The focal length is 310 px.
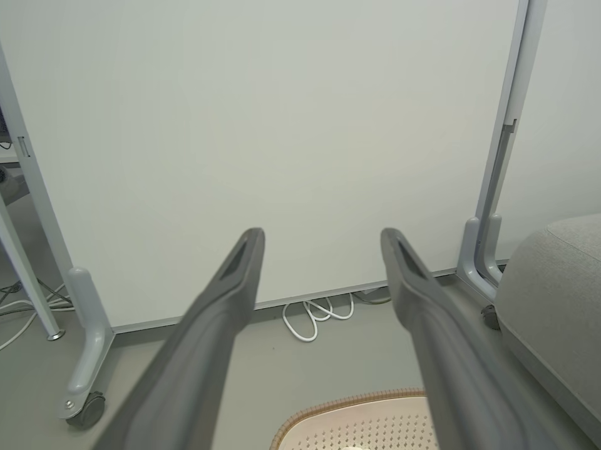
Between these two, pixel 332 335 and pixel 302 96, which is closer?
pixel 302 96

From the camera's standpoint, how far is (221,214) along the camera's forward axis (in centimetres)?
67.5

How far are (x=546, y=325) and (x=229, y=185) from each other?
667mm

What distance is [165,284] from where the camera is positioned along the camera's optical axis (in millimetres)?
722

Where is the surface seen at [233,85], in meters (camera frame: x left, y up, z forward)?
(0.123, 0.260, 0.573)

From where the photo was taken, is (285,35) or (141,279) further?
(141,279)

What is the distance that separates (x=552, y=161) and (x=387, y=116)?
0.54 meters

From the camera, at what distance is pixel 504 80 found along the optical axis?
2.156 ft

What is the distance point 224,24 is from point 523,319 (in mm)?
789

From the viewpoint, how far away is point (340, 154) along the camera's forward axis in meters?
0.67

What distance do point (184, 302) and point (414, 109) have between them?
0.69 metres

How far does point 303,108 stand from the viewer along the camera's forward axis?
0.61m

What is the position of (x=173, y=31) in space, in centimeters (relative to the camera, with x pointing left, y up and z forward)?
(21.5, 32.9, 52.3)

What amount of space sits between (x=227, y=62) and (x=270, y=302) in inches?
21.74

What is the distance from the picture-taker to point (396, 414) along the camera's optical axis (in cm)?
47.8

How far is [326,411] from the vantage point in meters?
0.46

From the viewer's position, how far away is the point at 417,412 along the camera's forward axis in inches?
18.63

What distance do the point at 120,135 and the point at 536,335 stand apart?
0.86m

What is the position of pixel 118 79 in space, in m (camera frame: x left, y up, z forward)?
(0.312, 0.251, 0.539)

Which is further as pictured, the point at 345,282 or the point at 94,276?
the point at 345,282

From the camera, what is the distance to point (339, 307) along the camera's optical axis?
0.88 m
